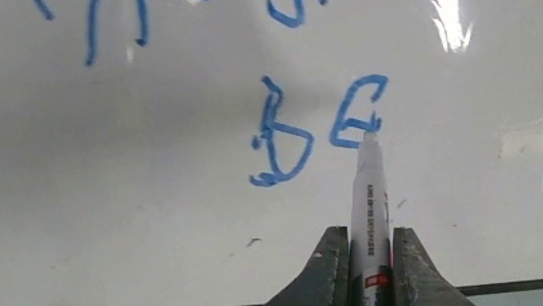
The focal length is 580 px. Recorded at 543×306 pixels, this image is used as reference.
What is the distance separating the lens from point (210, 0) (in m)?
0.222

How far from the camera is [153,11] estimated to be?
22.5 cm

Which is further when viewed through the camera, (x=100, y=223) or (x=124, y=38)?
(x=100, y=223)

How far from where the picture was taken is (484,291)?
0.883 ft

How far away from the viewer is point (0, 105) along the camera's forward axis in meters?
0.241

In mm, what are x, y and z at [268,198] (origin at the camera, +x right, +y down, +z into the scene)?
(0, 20, 254)

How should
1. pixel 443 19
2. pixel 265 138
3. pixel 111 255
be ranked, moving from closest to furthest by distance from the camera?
pixel 443 19 < pixel 265 138 < pixel 111 255

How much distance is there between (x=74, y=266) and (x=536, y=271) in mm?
212

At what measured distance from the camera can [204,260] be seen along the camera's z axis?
0.266 meters

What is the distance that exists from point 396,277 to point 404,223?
6.21 inches

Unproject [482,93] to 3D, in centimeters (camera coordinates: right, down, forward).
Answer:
(8.8, -2.5, 23.3)

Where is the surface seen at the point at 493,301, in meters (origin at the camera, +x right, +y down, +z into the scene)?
(0.122, 0.082, 0.301)

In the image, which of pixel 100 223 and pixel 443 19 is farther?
pixel 100 223

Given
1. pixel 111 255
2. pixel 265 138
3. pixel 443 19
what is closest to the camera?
pixel 443 19

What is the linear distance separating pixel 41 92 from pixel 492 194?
0.189 metres

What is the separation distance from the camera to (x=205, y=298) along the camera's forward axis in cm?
27.4

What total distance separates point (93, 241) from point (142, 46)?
89mm

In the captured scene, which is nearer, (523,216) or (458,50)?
(458,50)

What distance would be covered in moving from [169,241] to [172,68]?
0.254 ft

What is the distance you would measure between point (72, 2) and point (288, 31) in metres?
0.076

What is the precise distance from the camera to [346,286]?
102mm

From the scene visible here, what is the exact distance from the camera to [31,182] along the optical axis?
0.832 ft

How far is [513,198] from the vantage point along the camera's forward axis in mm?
251
